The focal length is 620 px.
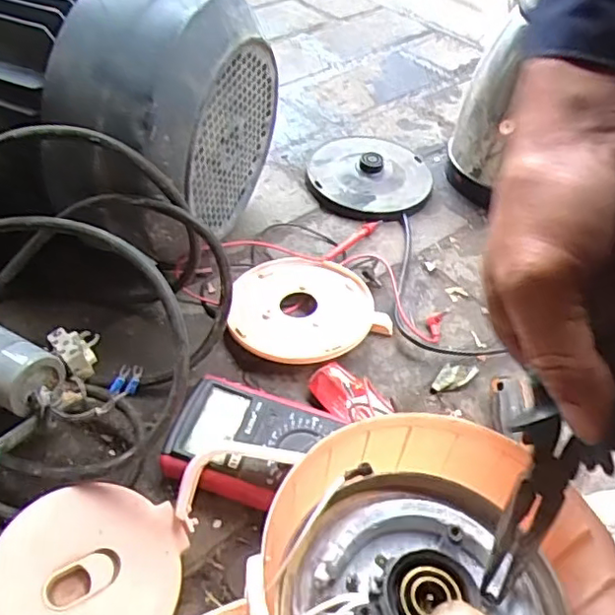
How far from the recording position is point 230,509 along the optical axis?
47.9cm

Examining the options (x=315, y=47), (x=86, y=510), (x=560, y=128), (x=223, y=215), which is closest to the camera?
(x=560, y=128)

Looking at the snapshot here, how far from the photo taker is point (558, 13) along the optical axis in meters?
0.249

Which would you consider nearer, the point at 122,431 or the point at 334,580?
the point at 334,580

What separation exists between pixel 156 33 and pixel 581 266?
15.57 inches

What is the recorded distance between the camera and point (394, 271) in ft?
2.215

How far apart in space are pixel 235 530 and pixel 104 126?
0.328 meters

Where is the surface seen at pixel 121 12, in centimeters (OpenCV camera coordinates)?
(-15.2, -24.1, 49.9)

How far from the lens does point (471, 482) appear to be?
0.995 ft

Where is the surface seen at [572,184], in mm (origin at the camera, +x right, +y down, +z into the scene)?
(96, -45, 229)

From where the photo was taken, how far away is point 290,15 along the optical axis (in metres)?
1.194

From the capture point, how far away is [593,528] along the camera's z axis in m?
0.274

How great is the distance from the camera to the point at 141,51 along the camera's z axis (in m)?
0.476

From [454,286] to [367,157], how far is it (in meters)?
0.207

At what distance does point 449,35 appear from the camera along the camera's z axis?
3.657ft

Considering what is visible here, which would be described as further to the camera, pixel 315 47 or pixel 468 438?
pixel 315 47

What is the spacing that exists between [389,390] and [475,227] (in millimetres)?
266

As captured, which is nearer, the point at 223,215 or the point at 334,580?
the point at 334,580

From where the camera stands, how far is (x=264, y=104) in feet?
2.105

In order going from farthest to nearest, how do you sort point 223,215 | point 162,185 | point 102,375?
point 223,215 → point 102,375 → point 162,185

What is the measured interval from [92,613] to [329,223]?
469 millimetres

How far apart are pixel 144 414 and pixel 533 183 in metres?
0.399

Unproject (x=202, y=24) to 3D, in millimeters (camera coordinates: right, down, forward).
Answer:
(-85, -229, 496)
